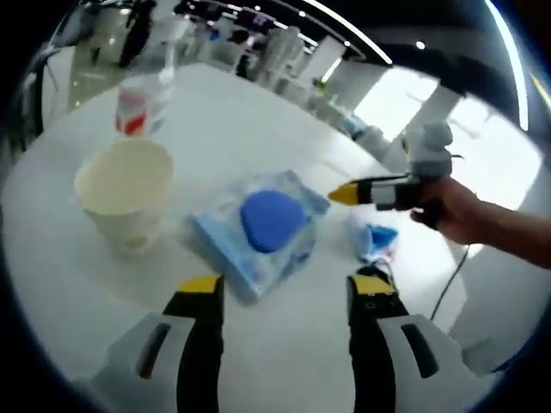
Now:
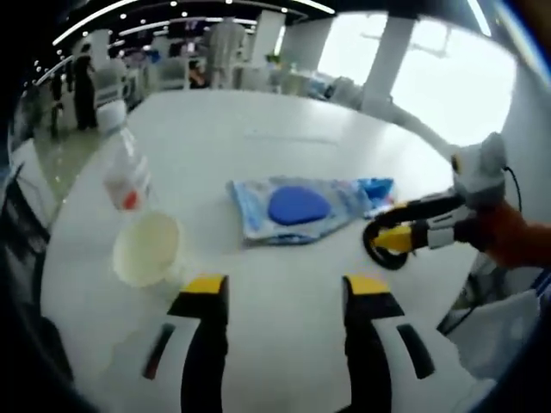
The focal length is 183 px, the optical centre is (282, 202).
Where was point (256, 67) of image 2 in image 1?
[300, 86]
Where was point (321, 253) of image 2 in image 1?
[309, 276]
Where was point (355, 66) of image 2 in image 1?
[389, 121]
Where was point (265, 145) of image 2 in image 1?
[286, 151]
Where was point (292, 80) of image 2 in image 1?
[328, 110]
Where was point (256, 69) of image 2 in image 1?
[300, 87]
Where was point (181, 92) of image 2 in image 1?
[225, 73]
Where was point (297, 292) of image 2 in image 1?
[270, 308]
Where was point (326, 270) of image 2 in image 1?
[309, 296]
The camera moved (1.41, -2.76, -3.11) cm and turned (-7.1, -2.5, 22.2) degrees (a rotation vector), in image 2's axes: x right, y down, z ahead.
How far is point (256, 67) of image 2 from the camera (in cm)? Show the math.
Match in image 1: (300, 86)
Lens distortion: too large to triangulate
Depth by eye ~ 214.1 cm
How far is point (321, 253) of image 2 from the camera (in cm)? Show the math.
Match in image 1: (309, 276)
Lens distortion: too large to triangulate
Depth by eye ~ 24.9 cm
